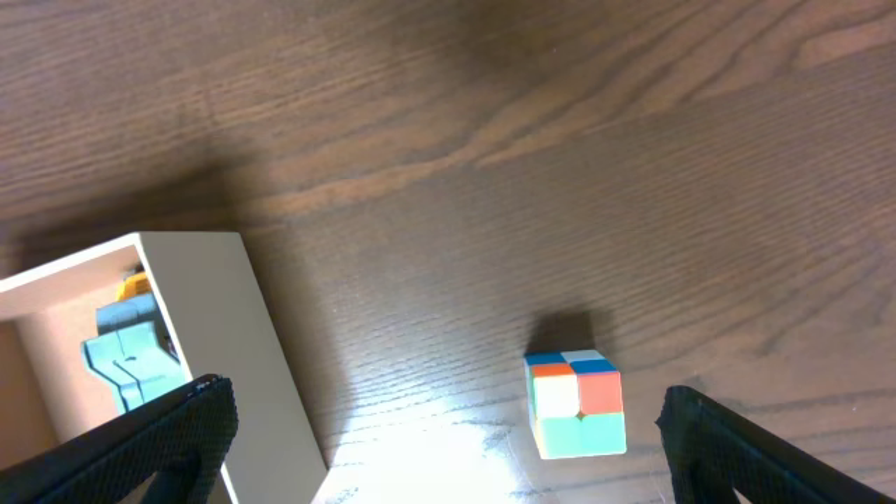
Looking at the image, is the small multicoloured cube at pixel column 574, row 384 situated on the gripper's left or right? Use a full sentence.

From the hand's current position, the small multicoloured cube at pixel column 574, row 384 is to the right.

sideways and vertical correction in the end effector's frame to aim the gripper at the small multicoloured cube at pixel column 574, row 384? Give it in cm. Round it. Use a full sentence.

The gripper should go 7 centimetres to the right and 11 centimetres down.

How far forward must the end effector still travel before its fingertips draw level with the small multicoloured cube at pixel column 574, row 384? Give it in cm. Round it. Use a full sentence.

Measured along the approach axis, the fingertips are short of the small multicoloured cube at pixel column 574, row 384 by 14 centimetres.

